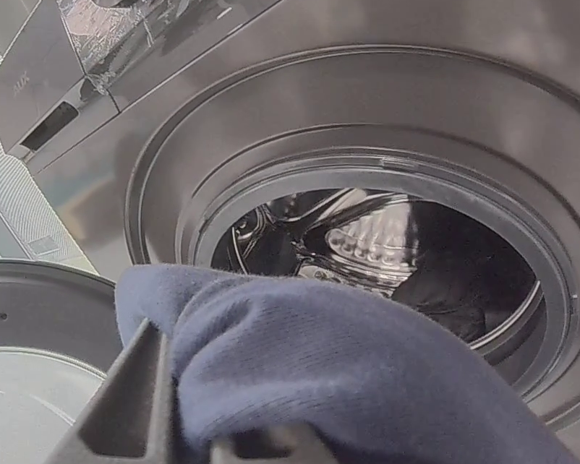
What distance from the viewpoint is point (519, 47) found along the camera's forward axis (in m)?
0.160

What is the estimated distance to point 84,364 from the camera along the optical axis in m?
0.348

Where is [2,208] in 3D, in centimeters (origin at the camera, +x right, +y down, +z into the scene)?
(-185.2, -4.5, 202.1)

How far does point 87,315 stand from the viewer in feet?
1.114

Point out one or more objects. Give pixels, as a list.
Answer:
- blue garment [354,400]

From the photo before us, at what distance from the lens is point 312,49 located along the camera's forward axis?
188 mm

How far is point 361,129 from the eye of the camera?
222mm

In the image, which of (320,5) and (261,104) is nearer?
(320,5)

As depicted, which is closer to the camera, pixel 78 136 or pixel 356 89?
pixel 356 89

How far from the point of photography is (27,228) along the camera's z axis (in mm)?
2017

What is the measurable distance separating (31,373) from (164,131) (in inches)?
10.77

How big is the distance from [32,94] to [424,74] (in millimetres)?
318

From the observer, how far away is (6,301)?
0.298 metres

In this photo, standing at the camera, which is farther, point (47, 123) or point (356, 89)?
point (47, 123)

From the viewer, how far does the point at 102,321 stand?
1.143 feet

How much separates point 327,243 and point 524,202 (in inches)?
18.67

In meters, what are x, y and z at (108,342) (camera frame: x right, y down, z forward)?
(-0.173, 0.121, 0.355)

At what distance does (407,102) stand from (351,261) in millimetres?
489
